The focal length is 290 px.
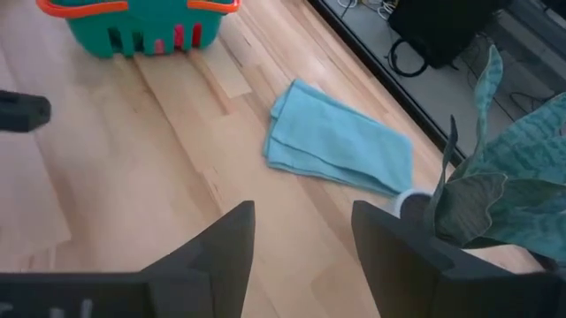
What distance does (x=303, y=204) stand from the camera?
1.209ft

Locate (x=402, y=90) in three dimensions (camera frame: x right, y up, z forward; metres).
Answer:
(0.227, 0.131, 0.530)

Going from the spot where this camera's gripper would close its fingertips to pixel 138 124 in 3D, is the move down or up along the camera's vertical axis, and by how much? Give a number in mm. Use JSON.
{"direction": "up", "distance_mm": 64}

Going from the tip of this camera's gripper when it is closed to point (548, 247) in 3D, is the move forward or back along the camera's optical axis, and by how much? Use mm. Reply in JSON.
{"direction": "forward", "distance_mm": 106}

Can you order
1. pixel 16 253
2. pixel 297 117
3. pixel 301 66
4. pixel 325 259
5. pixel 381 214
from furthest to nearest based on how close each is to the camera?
1. pixel 301 66
2. pixel 297 117
3. pixel 325 259
4. pixel 16 253
5. pixel 381 214

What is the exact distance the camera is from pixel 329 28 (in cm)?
58.7

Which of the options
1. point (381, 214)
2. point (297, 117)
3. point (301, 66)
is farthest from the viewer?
point (301, 66)

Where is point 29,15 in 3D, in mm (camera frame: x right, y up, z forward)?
(-342, 198, 387)

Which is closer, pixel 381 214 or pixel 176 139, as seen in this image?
pixel 381 214

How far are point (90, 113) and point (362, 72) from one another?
448mm

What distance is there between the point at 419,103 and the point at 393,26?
7.055 feet

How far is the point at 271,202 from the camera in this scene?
14.01 inches

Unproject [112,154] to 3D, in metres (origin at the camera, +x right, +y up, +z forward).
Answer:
(-0.193, 0.008, 0.328)

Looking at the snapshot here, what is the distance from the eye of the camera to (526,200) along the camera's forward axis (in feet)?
0.695

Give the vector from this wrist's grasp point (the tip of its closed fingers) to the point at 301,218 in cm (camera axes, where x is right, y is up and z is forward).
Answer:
(1.5, -5.4, 24.9)

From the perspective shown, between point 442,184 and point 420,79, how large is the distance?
82.42 inches

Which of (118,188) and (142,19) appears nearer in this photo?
(118,188)

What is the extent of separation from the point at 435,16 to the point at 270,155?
7.481ft

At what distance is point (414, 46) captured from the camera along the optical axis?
2.201m

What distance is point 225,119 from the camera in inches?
15.69

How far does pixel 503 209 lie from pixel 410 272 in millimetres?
239

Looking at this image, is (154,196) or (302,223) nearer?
(154,196)

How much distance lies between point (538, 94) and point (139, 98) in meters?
2.988

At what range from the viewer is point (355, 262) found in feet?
1.147

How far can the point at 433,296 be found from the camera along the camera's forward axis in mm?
60

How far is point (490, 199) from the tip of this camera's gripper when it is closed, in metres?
0.148

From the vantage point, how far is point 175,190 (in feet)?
1.078
